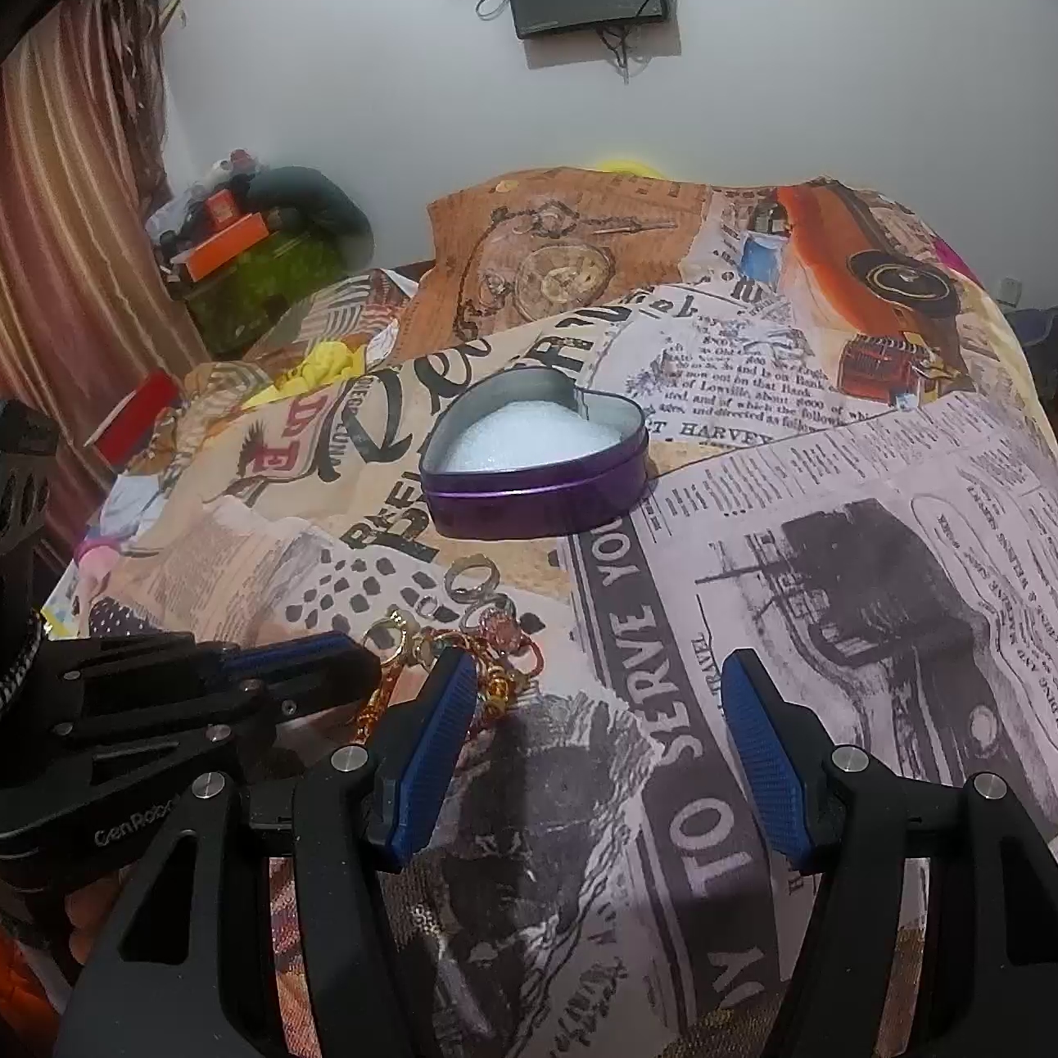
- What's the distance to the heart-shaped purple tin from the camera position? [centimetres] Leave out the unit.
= 20.3
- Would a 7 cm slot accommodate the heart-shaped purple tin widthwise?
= No.
